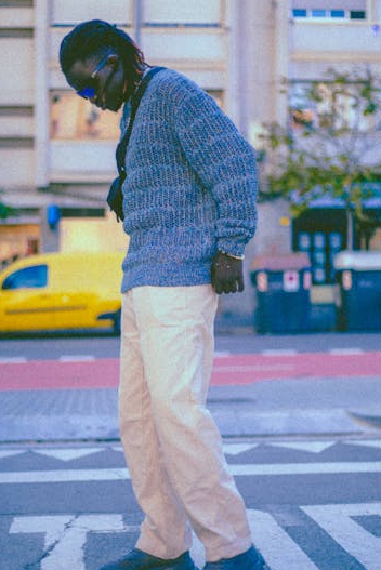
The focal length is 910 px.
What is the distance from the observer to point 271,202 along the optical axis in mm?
27754

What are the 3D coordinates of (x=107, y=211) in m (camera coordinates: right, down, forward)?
(-2.53, -2.25, 27.88)

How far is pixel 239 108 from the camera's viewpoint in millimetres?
27550

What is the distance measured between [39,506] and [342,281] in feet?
52.2

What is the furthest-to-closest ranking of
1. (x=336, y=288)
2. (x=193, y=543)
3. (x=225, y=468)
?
(x=336, y=288) > (x=193, y=543) > (x=225, y=468)

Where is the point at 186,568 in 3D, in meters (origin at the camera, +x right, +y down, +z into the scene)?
(-0.01, 1.02, 3.29)

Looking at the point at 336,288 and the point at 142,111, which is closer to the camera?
the point at 142,111

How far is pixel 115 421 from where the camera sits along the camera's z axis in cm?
705

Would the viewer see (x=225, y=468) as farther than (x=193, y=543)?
No

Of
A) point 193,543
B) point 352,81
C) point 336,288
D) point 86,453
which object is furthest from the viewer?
point 352,81

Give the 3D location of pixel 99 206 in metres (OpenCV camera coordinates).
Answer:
(-2.77, -2.39, 27.56)

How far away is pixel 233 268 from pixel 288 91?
2459 centimetres

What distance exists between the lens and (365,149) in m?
24.8

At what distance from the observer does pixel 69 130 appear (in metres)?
27.3

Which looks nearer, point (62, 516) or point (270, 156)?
point (62, 516)

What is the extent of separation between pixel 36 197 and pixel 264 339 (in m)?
11.8

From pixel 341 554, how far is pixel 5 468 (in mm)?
2542

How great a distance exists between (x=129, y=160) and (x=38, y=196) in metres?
24.5

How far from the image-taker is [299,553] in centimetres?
358

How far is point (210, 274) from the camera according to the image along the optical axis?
10.5ft

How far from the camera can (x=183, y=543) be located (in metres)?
3.30

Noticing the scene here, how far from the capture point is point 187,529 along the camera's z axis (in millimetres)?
3339

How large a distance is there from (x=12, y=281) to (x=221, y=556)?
16.9 meters
